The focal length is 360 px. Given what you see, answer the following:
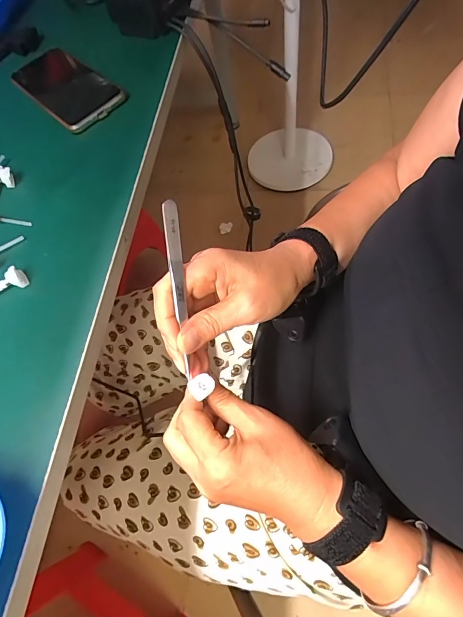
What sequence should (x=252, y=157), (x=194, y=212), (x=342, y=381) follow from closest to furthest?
(x=342, y=381) → (x=252, y=157) → (x=194, y=212)

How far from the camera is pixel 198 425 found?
9.88 inches

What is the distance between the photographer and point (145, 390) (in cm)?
68.6

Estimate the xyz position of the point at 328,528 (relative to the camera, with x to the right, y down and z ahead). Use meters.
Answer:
(0.063, 0.142, 0.235)

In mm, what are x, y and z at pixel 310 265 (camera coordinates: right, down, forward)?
(66, -36, 302)

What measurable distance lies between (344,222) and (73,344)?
26.0 cm

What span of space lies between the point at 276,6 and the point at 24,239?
39.51 inches

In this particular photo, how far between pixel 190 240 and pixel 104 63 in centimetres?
90.5

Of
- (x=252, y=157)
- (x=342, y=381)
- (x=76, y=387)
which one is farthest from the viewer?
(x=252, y=157)

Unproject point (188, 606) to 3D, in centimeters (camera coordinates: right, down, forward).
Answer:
(-9.7, 66.6, 81.2)

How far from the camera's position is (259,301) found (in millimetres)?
258

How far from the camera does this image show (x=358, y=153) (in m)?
1.293

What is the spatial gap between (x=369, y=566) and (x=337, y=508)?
38mm

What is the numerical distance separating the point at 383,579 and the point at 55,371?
0.881ft

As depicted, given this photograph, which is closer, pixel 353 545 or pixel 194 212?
pixel 353 545

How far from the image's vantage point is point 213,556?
15.92 inches

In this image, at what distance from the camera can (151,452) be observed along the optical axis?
468mm

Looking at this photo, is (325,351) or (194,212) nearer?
(325,351)

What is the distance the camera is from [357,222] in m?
0.334

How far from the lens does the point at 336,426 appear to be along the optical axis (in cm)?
28.9

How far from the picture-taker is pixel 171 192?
4.305 ft

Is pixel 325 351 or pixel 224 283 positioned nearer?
pixel 224 283

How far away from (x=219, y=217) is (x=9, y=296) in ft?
3.756
